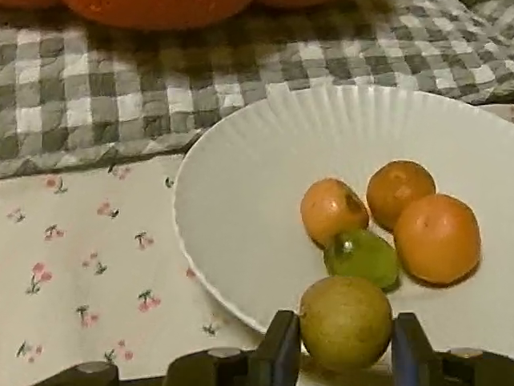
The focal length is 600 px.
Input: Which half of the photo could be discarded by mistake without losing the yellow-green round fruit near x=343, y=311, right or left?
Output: left
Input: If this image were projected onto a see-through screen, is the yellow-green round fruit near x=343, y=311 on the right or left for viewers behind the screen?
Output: left
